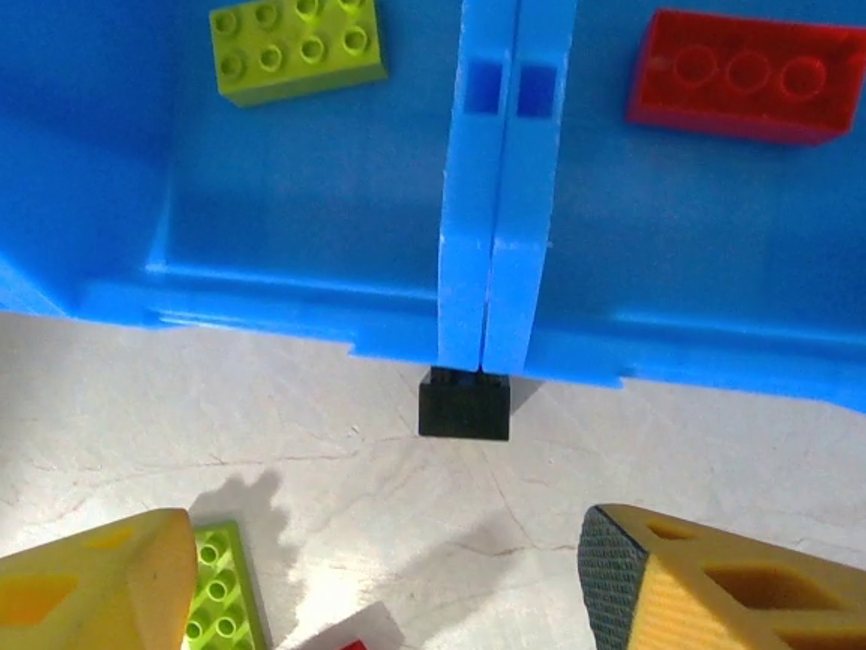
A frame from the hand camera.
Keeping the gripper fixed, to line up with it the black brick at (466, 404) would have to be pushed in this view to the left.
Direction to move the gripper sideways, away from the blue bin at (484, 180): left.
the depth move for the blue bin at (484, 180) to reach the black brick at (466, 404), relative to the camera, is farther
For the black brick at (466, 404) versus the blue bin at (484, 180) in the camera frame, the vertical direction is down.
